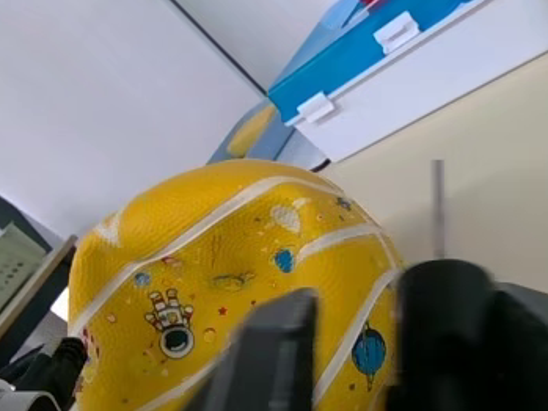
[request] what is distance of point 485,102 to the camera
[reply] Estimated at 19 in.
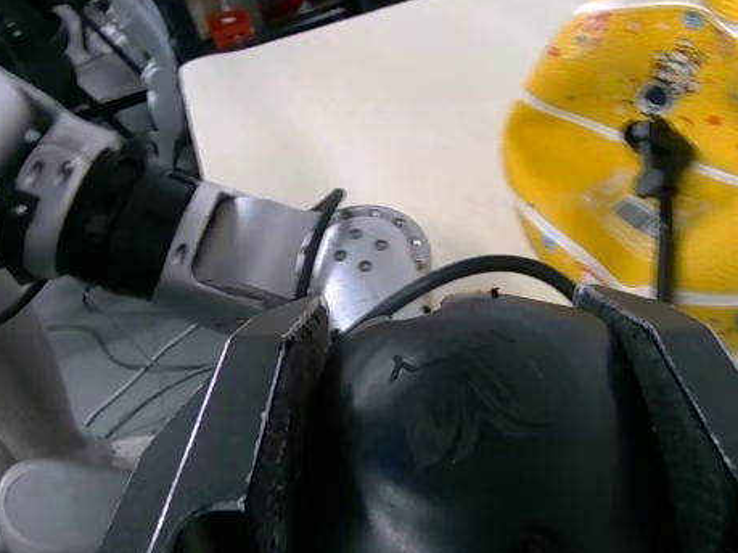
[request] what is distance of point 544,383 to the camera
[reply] Estimated at 3 in.
